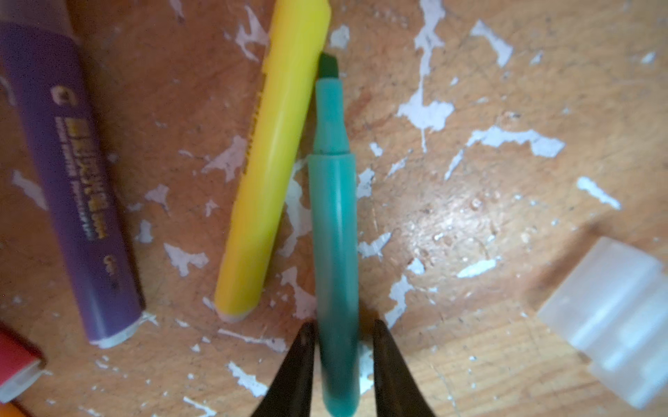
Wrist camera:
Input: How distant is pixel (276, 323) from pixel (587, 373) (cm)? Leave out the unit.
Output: 13.4
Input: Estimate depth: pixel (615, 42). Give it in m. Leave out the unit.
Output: 0.071
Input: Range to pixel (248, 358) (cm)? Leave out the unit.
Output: 10.2
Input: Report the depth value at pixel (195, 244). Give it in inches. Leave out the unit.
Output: 3.5
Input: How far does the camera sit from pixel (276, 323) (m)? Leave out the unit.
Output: 0.097
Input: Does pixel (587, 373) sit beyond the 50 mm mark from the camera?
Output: Yes
